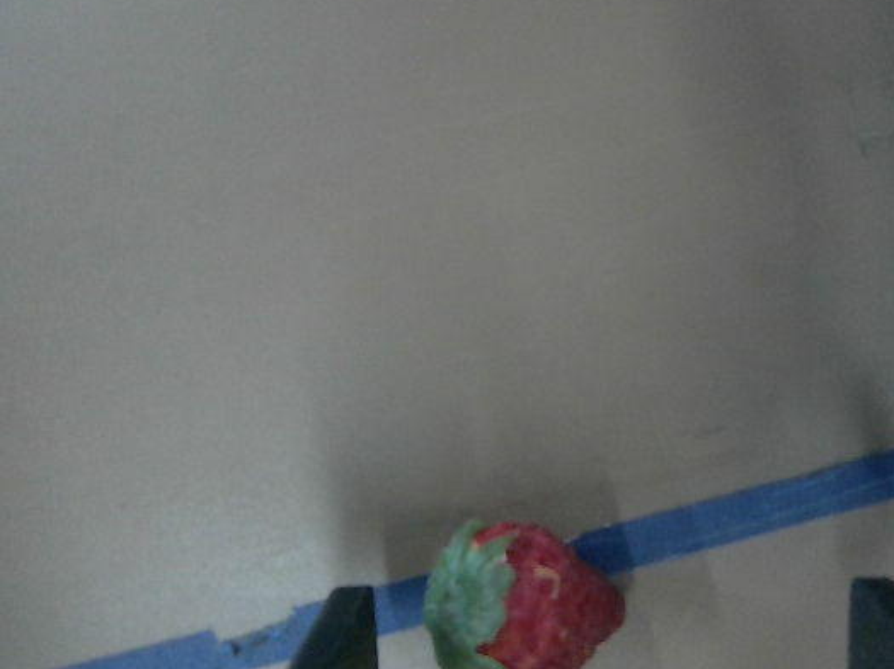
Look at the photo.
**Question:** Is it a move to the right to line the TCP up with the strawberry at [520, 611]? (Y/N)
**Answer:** N

